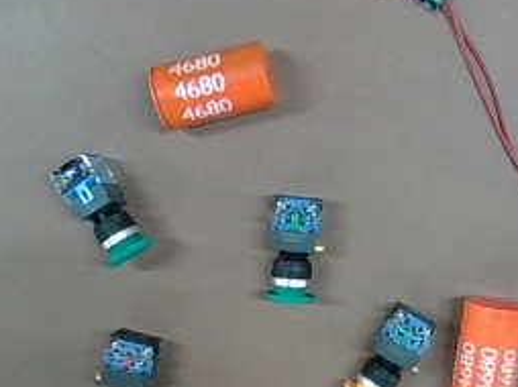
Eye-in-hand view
- What's the physical length of the orange cylinder located at (x=221, y=84)?
- Around 0.081 metres.
- What's the distance to the orange cylinder located at (x=221, y=84) from the camera position?
- Around 0.535 metres.
- How wide should I open the fingers to get around the orange cylinder located at (x=221, y=84)?
- Around 0.045 metres.
